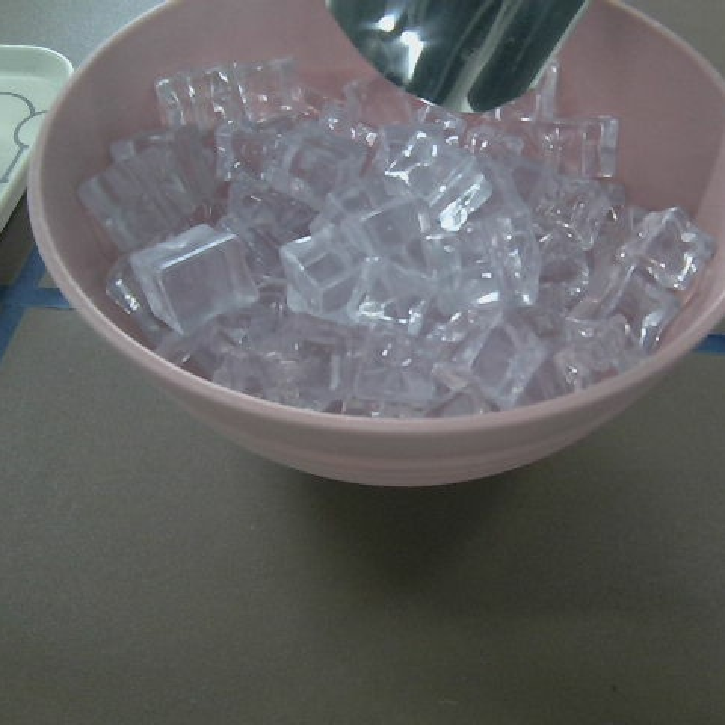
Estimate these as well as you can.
<question>please estimate depth for the ice located at <192, 275>
[A] 18.4 centimetres
[B] 40.4 centimetres</question>
<answer>A</answer>
<question>For this image, determine the depth of the scoop.
[A] 5.5 centimetres
[B] 20.1 centimetres
[C] 10.5 centimetres</question>
<answer>B</answer>
<question>How wide does the ice located at <192, 275> measure?
[A] 2.8 centimetres
[B] 0.8 centimetres
[C] 1.5 centimetres</question>
<answer>A</answer>
